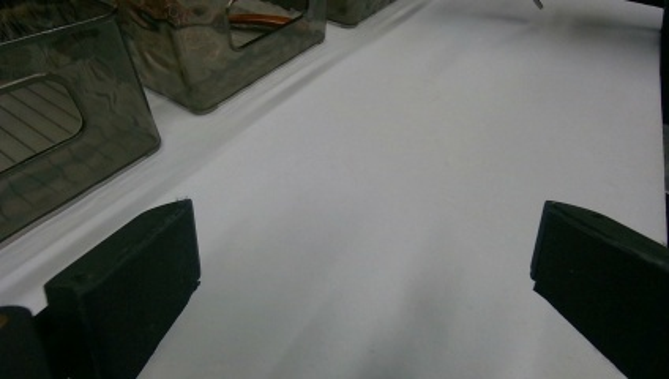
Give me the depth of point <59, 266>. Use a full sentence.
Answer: Along the camera's viewing axis, point <59, 266> is 15.4 cm out.
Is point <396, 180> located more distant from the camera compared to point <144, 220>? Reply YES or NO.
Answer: YES
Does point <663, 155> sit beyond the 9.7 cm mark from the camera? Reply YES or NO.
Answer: YES
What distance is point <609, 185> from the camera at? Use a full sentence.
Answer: From where the picture was taken, point <609, 185> is about 20.8 cm away.
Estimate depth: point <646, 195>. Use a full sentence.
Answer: Looking through the camera, point <646, 195> is about 20.5 cm away.
